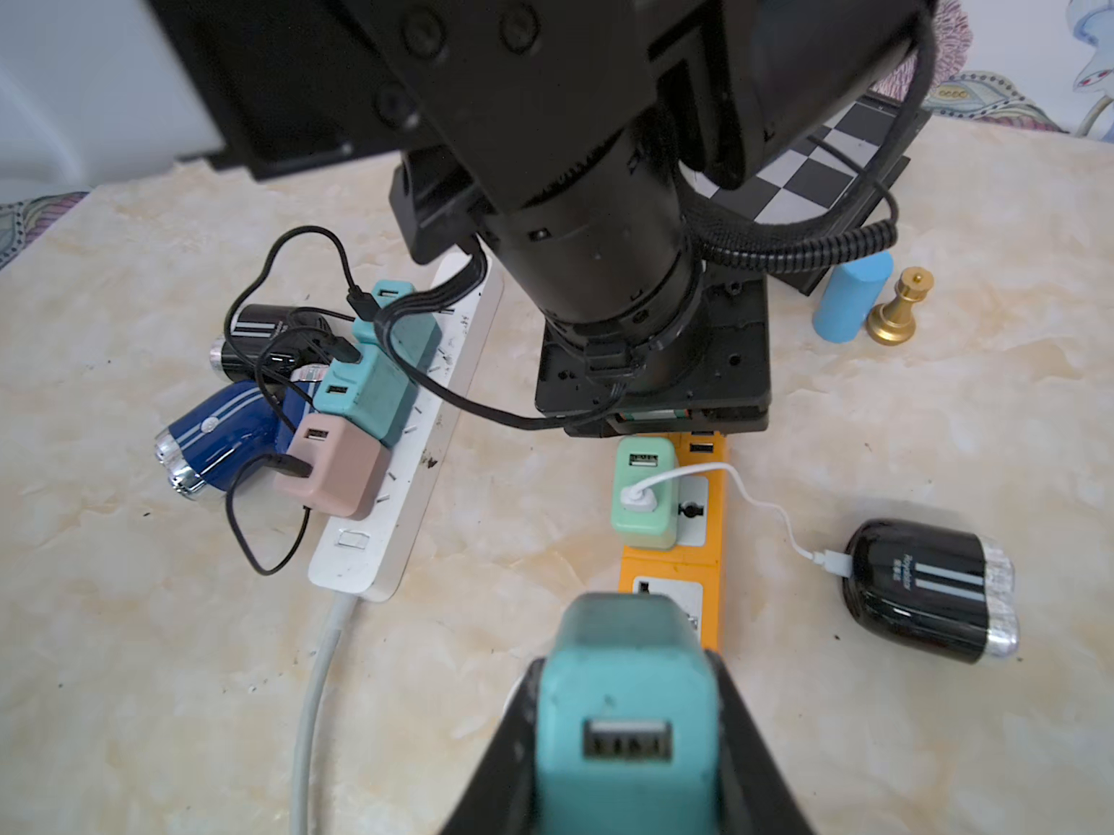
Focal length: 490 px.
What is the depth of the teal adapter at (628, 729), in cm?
7.0
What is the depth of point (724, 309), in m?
0.203
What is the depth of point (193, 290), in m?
0.403
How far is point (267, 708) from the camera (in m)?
0.257
